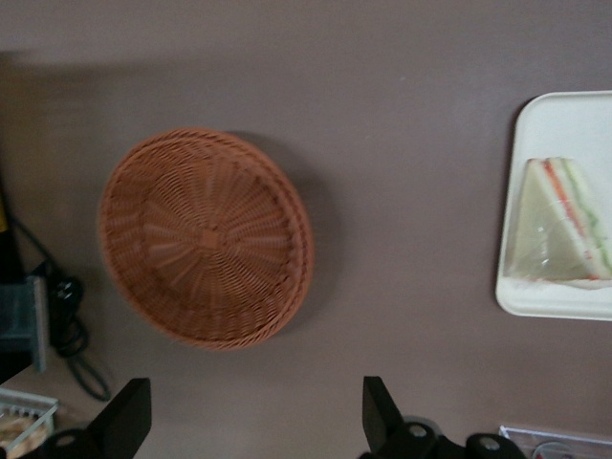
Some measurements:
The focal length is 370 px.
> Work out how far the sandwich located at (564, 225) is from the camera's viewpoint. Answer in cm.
Around 43.3 cm.
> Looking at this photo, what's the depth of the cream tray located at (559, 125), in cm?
Around 41.3 cm.
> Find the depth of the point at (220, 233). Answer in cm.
Around 50.0 cm.
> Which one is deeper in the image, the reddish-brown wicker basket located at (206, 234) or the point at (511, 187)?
The reddish-brown wicker basket located at (206, 234).
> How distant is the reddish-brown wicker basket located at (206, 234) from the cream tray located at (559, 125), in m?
Around 0.448 m.
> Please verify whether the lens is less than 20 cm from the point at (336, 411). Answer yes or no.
No.
